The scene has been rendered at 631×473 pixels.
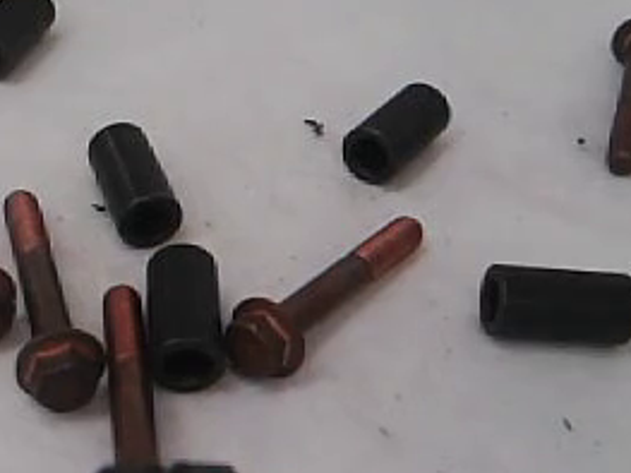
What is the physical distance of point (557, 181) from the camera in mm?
359

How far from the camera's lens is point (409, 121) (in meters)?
0.343

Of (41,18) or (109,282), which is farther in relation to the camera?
(41,18)

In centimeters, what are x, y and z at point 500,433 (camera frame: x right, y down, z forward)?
(4.1, 4.4, 27.7)

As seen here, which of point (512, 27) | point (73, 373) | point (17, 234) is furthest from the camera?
point (512, 27)

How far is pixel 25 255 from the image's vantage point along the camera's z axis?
0.282 m

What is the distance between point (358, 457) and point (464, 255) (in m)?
0.081

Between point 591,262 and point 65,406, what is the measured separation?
152mm

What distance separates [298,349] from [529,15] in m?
0.211

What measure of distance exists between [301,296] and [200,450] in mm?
49

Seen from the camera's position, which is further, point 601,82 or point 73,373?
point 601,82

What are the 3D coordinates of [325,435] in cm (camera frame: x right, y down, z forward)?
(0.2, 4.4, 26.7)

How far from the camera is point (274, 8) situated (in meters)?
0.414

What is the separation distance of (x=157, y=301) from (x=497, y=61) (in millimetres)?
183

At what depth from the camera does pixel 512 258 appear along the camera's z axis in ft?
1.076

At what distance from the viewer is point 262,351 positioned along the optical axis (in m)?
0.269

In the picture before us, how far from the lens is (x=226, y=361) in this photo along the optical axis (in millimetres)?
277

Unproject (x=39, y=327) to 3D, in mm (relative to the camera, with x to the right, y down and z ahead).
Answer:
(-62, 21, 263)

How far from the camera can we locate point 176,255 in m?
0.280

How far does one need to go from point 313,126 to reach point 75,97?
0.073 m

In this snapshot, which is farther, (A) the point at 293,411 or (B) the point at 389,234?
(B) the point at 389,234

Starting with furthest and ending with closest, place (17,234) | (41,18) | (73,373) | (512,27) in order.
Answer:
(512,27), (41,18), (17,234), (73,373)

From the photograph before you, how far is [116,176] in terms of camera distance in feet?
0.998
